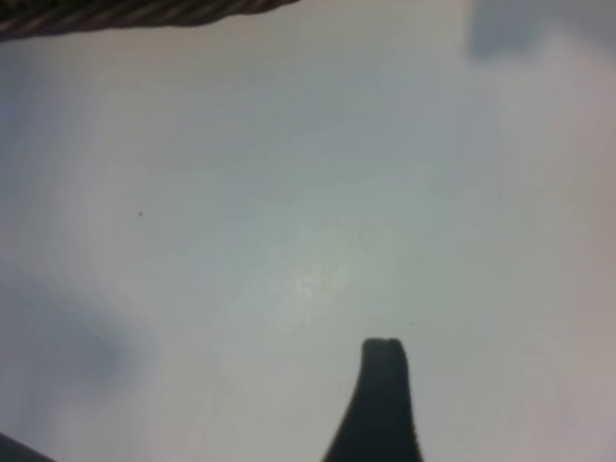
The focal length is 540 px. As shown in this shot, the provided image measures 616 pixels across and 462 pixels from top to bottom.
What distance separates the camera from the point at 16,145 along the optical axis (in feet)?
0.618

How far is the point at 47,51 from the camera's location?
0.595ft

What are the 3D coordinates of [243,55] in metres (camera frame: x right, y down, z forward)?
(-0.021, -0.057, 0.174)

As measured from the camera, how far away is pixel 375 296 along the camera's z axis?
7.18 inches

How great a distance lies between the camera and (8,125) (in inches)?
7.39

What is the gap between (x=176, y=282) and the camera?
0.190 metres

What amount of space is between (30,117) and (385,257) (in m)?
0.129

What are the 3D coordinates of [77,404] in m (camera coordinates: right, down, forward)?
(-0.084, 0.063, 0.203)

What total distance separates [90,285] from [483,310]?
13.5 centimetres

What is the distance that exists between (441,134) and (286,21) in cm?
6.1

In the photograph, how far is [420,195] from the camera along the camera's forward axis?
17.5 cm

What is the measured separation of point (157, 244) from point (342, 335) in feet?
0.232

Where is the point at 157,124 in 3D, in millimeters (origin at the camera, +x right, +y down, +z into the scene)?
(-50, -36, 181)

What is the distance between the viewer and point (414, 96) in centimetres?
17.0

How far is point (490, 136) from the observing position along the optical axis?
0.554ft

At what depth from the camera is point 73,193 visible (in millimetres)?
189

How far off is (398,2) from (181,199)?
95 millimetres
